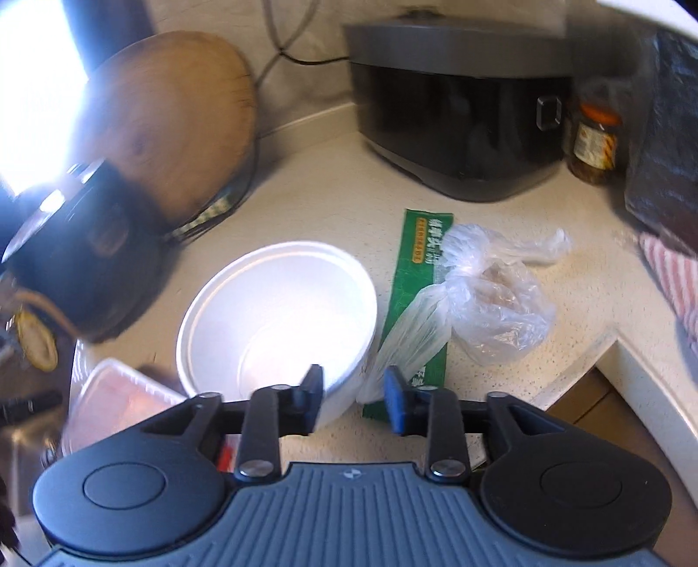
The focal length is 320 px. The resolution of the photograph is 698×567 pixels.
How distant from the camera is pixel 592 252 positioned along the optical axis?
0.300 meters

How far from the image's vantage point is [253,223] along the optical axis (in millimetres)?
448

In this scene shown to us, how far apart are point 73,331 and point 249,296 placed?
271mm

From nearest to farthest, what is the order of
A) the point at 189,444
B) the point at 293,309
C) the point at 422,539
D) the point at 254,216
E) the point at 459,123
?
the point at 422,539 < the point at 189,444 < the point at 293,309 < the point at 459,123 < the point at 254,216

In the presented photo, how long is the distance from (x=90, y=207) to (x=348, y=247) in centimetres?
30.2

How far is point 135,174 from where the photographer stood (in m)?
0.399

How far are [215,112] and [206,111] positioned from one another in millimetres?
15

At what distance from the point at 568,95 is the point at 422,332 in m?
0.360

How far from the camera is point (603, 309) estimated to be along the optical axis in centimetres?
25.3

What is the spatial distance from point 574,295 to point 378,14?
0.611m

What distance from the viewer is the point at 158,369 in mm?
304

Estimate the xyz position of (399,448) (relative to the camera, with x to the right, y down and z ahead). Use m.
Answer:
(0.034, 0.113, 0.218)

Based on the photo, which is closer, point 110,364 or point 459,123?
point 110,364

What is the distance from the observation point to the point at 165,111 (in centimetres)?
36.9

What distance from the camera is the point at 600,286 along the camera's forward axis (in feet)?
0.887

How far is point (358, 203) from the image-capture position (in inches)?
16.94

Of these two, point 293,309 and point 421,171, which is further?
point 421,171

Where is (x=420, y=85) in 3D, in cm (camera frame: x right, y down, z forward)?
(7.5, -23.5, 30.8)

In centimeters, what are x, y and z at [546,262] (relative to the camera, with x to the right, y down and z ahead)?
(20.3, -3.3, 29.9)

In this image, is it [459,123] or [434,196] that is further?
[434,196]

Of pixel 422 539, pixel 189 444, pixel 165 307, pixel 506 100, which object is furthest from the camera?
pixel 165 307

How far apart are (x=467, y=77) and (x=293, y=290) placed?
0.901 feet

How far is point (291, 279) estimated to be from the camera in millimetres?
223
